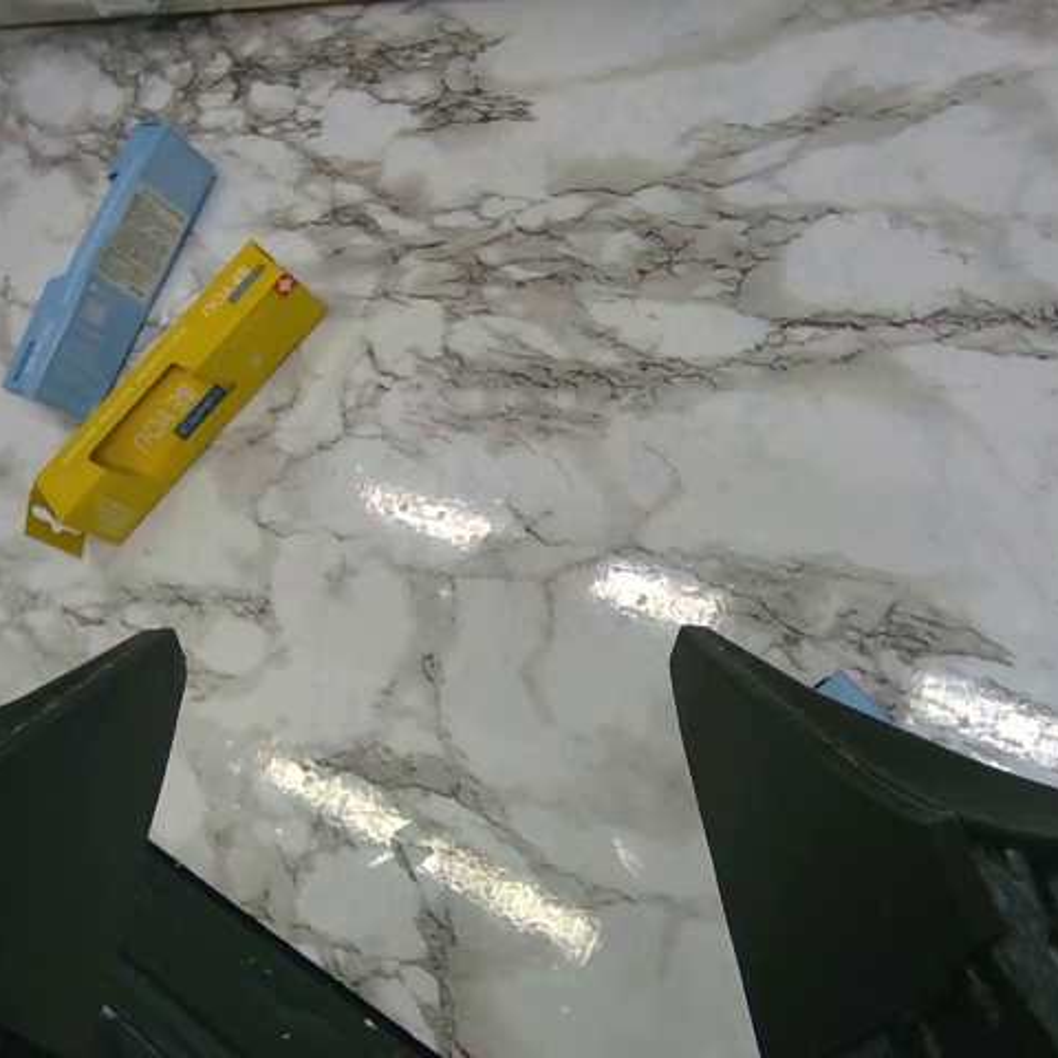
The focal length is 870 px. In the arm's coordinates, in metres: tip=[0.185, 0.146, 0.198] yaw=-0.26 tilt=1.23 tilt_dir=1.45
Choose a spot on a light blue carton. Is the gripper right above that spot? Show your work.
Light blue carton: pixel (111, 265)
Going straight down, the gripper lands at: (639, 742)
Error right in the image ~ -0.247 m
Error up in the image ~ 0.251 m
Image right, in the arm's axes = (cos(yaw), sin(yaw)) = (cos(-0.26), sin(-0.26)) = (0.966, -0.257)
Image up, in the arm's axes = (-sin(yaw), cos(yaw)) = (0.257, 0.966)
Move = error right * image right + error up * image up = -0.247 * (0.966, -0.257) + 0.251 * (0.257, 0.966) = (-0.174, 0.306) m
New position = tip + move = (0.185, 0.146) + (-0.174, 0.306) = (0.011, 0.452) m
Distance to move = sqrt((-0.174)**2 + 0.306**2) = 0.352 m
Lined up (within 0.02 m)? 0.352 >= 0.02, so no
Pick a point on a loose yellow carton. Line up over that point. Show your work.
Loose yellow carton: pixel (177, 397)
Going straight down, the gripper lands at: (639, 742)
Error right in the image ~ -0.201 m
Error up in the image ~ 0.168 m
Image right, in the arm's axes = (cos(yaw), sin(yaw)) = (cos(-0.26), sin(-0.26)) = (0.966, -0.257)
Image up, in the arm's axes = (-sin(yaw), cos(yaw)) = (0.257, 0.966)
Move = error right * image right + error up * image up = -0.201 * (0.966, -0.257) + 0.168 * (0.257, 0.966) = (-0.151, 0.214) m
New position = tip + move = (0.185, 0.146) + (-0.151, 0.214) = (0.034, 0.360) m
Distance to move = sqrt((-0.151)**2 + 0.214**2) = 0.262 m
Lined up already (within 0.02 m)? 0.262 >= 0.02, so no
